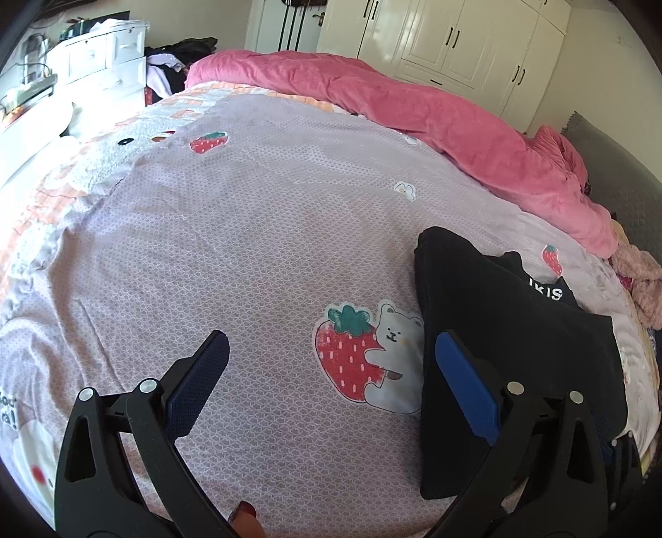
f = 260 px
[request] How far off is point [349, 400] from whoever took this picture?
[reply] 14.5 cm.
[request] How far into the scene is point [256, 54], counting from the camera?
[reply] 63.9 cm.
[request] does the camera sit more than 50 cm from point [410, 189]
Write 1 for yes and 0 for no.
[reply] 0
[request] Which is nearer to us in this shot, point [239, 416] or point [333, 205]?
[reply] Point [239, 416].
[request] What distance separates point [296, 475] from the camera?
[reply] 10.5 cm.
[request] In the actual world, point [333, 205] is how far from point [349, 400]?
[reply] 18.9 cm.
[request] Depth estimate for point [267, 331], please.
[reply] 16.6 cm.
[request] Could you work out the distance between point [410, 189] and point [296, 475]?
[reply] 33.8 cm.
